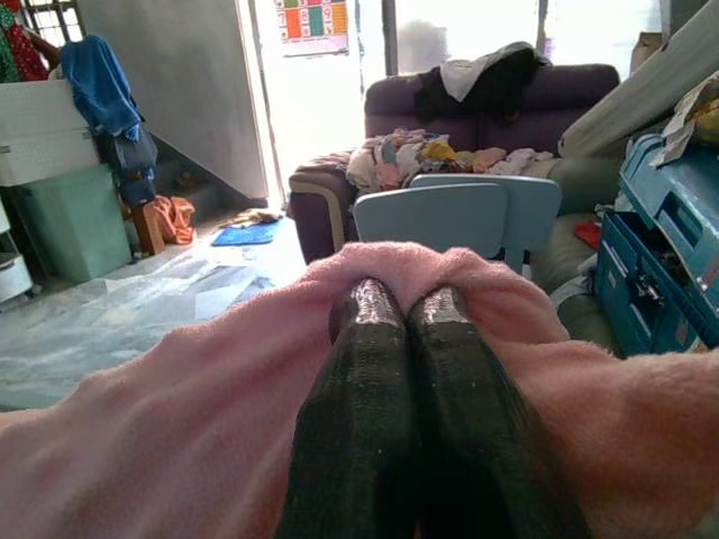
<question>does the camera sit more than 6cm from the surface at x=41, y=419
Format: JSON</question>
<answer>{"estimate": true}</answer>
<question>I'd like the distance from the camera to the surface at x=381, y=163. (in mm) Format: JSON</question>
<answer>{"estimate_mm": 1789}</answer>
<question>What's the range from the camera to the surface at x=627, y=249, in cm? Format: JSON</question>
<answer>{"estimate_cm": 76.1}</answer>
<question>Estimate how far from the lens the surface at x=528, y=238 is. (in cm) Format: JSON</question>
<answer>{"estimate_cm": 108.9}</answer>
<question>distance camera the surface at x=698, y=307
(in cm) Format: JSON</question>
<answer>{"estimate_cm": 52.5}</answer>
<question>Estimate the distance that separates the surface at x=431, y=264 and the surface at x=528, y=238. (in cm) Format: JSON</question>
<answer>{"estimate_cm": 105.9}</answer>
